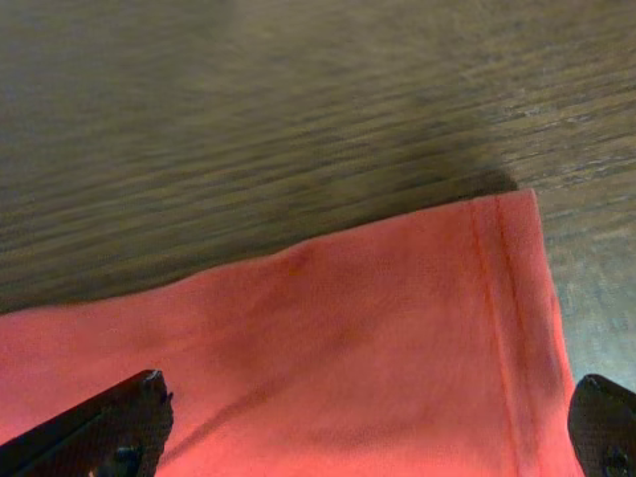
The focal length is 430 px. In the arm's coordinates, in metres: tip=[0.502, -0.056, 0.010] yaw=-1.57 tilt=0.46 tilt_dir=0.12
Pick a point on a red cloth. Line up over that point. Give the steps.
Red cloth: pixel (357, 353)
Spot straight below the gripper: (374, 365)
Gap right in the image ~ -0.005 m
Gap up in the image ~ 0.003 m
Image right, in the arm's axes = (cos(yaw), sin(yaw)) = (cos(-1.57), sin(-1.57)) = (0.001, -1.000)
Image up, in the arm's axes = (-sin(yaw), cos(yaw)) = (1.000, 0.001)
Move = gap right * image right + gap up * image up = -0.005 * (0.001, -1.000) + 0.003 * (1.000, 0.001) = (0.003, 0.005) m
Target = tip + move = (0.502, -0.056) + (0.003, 0.005) = (0.505, -0.051) m
Distance to move = sqrt(0.003**2 + 0.005**2) = 0.006 m
Lined up to begin with (within 0.02 m)? 0.006 < 0.02, so yes
